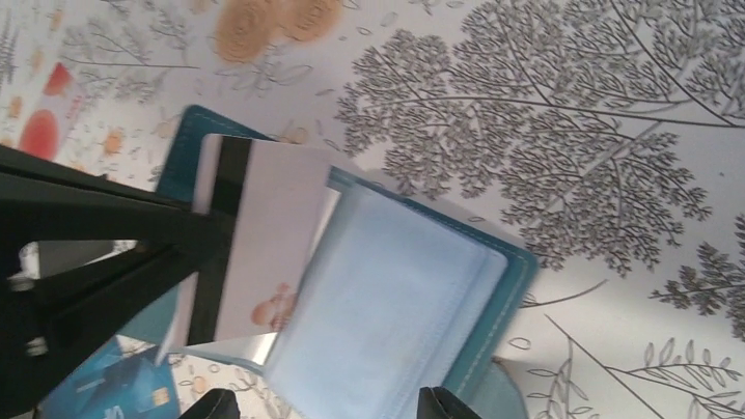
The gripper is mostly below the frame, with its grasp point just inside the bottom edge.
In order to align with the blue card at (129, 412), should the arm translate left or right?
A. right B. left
B. left

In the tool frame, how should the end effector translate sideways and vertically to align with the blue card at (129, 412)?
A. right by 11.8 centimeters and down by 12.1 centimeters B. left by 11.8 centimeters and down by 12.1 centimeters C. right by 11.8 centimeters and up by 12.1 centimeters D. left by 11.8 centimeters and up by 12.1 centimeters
B. left by 11.8 centimeters and down by 12.1 centimeters

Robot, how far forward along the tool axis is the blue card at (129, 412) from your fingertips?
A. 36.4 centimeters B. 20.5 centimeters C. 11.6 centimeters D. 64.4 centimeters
C. 11.6 centimeters

